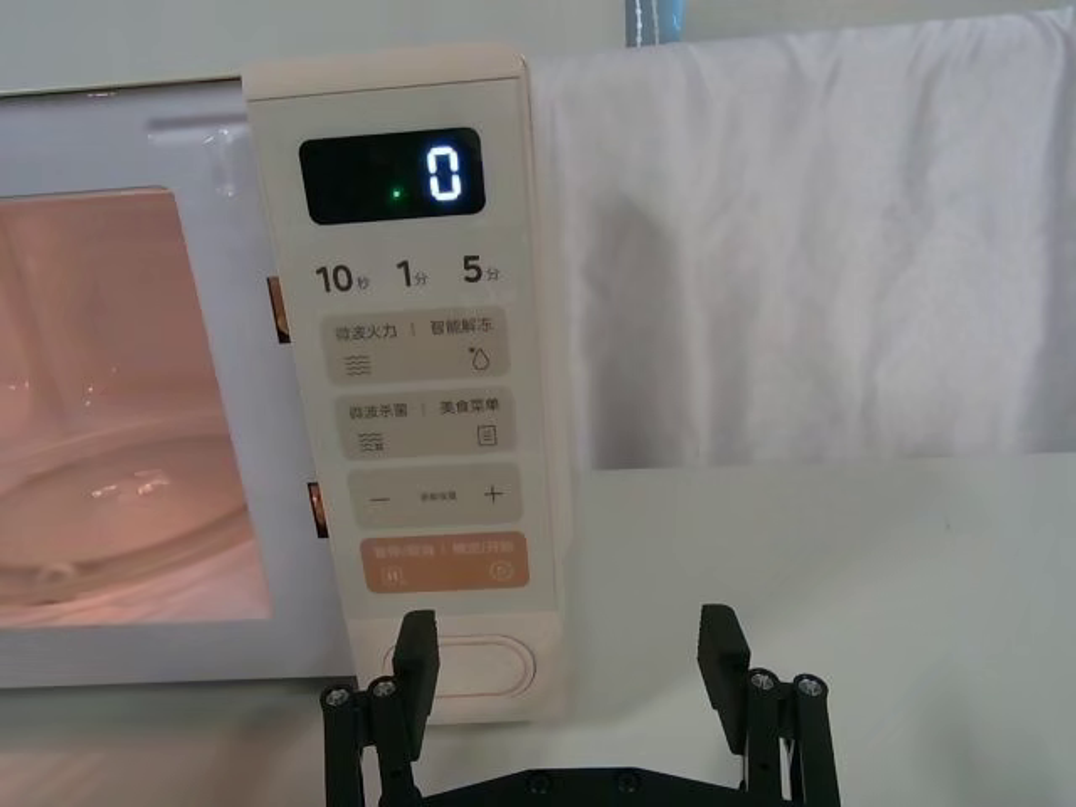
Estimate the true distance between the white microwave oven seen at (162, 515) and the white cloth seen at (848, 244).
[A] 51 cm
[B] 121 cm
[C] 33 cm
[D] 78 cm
A
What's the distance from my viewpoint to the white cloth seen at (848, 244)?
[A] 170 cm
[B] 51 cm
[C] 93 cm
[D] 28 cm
B
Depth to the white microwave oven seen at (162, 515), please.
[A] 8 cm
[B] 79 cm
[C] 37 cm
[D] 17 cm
C
